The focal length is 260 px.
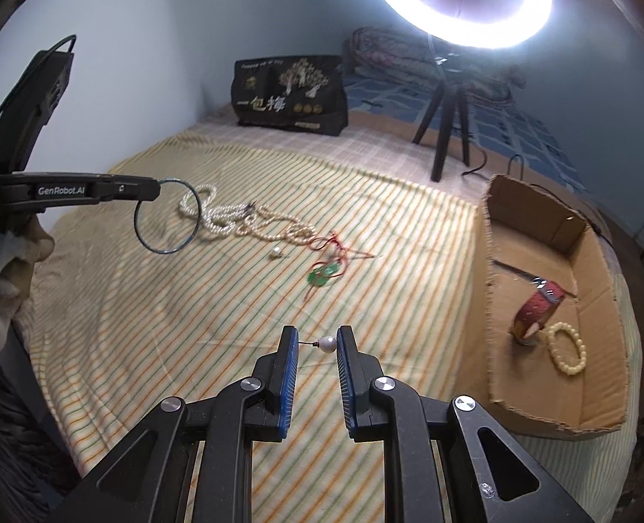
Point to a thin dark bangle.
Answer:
(169, 215)

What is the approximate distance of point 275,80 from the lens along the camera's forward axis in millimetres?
413

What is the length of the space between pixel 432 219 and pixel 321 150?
0.216 meters

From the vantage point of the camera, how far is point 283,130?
45.8cm

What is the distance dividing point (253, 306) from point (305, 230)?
0.098 meters

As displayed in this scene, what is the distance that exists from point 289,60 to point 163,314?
1.511ft

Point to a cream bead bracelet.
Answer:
(567, 352)

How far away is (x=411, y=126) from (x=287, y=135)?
26.6cm

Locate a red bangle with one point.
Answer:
(537,311)

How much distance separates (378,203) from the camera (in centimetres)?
30.4

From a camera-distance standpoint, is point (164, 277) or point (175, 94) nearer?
point (164, 277)

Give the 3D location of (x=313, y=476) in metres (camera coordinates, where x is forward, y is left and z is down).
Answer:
(0.130, 0.005, 0.141)

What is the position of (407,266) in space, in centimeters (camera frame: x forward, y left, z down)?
(24.2, -8.2, 0.5)

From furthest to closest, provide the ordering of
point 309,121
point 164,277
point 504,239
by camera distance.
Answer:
point 309,121 → point 504,239 → point 164,277

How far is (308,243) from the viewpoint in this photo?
0.262 meters

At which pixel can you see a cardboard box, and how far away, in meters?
(490,324), 0.131 meters

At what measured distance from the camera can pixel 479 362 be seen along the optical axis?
0.426 ft

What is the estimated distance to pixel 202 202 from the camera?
30.7 cm

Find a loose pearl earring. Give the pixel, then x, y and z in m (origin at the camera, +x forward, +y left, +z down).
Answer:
[274, 252], at (0.250, 0.045, -0.009)

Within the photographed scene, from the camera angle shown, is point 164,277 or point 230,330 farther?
point 164,277

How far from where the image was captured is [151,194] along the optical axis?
174 millimetres

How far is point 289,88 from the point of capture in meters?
0.413
